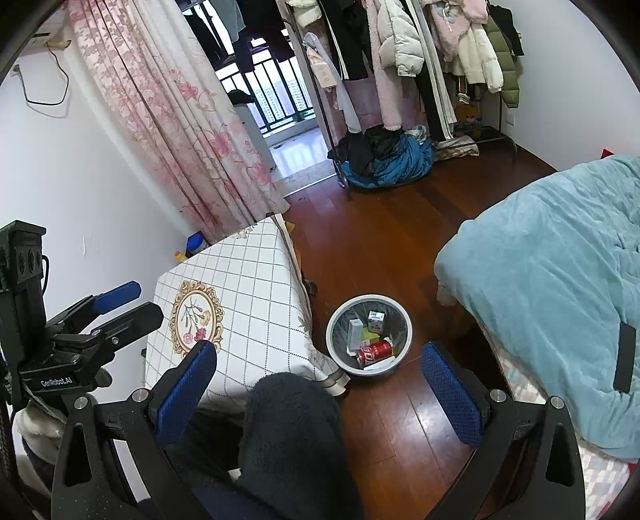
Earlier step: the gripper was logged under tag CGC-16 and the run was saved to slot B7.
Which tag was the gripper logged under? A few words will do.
Tag CGC-16

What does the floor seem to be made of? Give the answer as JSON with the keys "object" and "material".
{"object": "floor", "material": "wood"}

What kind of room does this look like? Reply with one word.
Bedroom

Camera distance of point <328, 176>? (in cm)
172.4 cm

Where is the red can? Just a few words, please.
Inside the round bin

